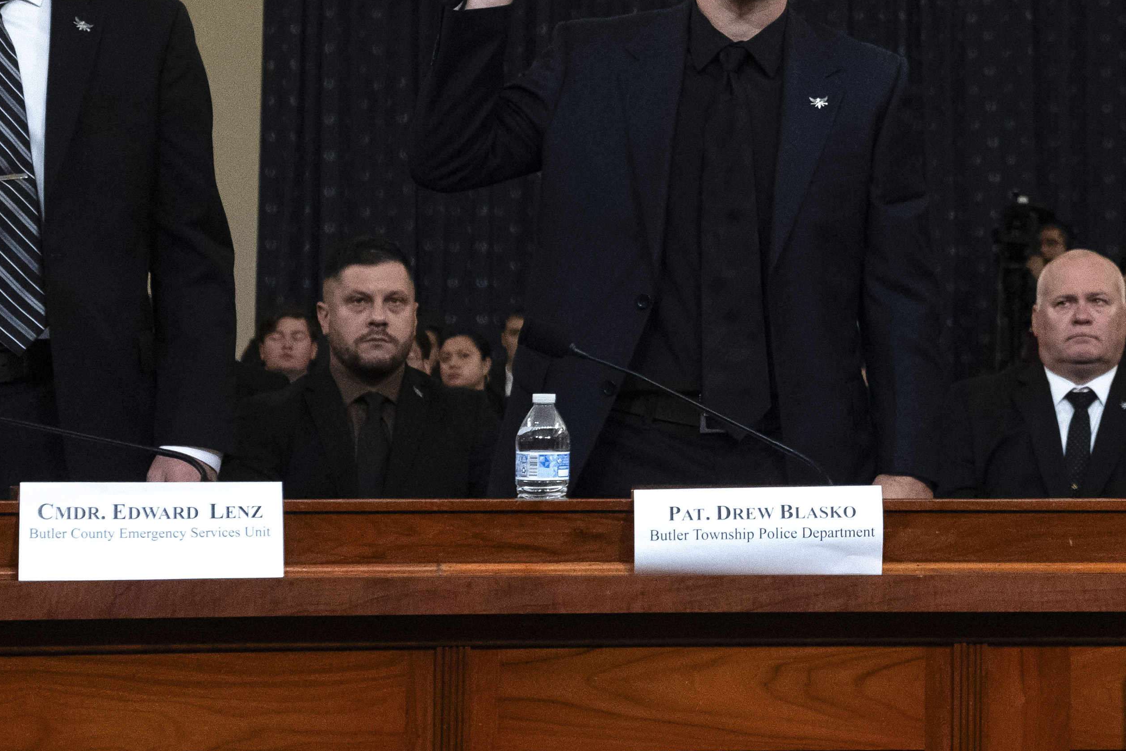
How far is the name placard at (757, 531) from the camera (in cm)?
267.6
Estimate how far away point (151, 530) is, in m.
2.619
